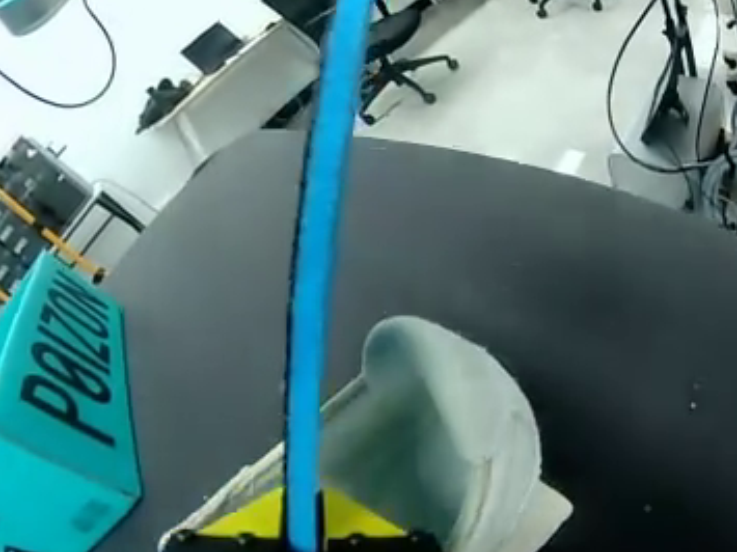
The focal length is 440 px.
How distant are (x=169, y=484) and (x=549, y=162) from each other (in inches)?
59.52

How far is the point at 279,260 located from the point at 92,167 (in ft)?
9.12

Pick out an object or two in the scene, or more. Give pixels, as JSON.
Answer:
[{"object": "sneaker", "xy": [451, 451]}]

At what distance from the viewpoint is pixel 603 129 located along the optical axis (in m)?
1.40

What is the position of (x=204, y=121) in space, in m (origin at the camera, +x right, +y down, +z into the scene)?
(-1.126, -1.149, 2.863)

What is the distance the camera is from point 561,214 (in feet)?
0.90

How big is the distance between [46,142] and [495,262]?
3.05m

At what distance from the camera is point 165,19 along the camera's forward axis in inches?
93.97

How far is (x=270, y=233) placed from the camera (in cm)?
47.2

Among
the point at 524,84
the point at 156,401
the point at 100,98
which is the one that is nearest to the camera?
the point at 156,401

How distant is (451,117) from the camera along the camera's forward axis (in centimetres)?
197.4

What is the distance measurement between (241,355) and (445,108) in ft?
6.56

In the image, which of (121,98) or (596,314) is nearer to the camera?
(596,314)

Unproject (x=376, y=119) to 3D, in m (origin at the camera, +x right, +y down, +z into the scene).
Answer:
(0.070, -0.894, 2.391)

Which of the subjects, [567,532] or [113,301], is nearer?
[567,532]

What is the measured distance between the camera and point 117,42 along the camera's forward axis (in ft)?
7.46

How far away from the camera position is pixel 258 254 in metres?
0.46

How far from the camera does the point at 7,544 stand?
0.761ft
